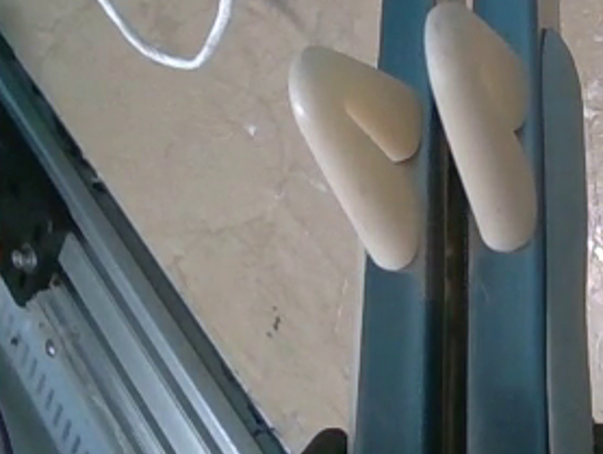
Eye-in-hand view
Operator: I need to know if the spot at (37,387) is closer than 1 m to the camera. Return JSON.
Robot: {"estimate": true}
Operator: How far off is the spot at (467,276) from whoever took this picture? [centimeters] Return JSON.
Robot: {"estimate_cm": 8.9}
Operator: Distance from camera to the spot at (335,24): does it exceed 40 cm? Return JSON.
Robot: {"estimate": false}
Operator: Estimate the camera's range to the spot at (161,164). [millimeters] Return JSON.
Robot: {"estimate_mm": 390}
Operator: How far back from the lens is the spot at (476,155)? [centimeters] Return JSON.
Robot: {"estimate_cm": 8.5}
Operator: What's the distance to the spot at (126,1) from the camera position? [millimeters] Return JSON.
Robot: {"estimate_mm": 396}
